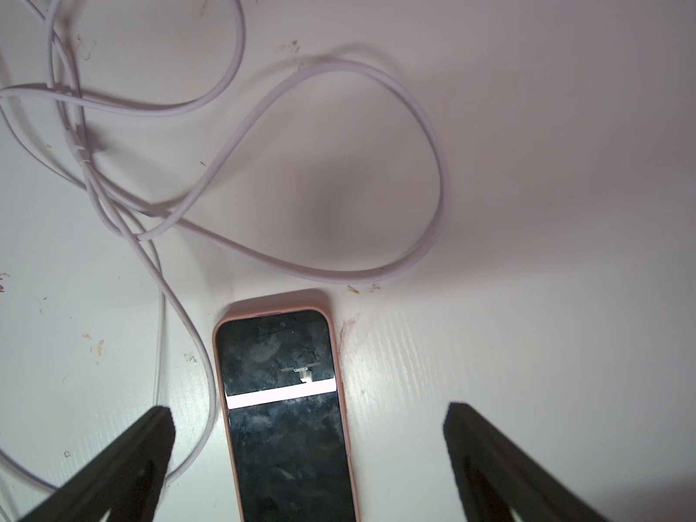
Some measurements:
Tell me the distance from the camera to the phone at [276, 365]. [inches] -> 7
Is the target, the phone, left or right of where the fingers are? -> left
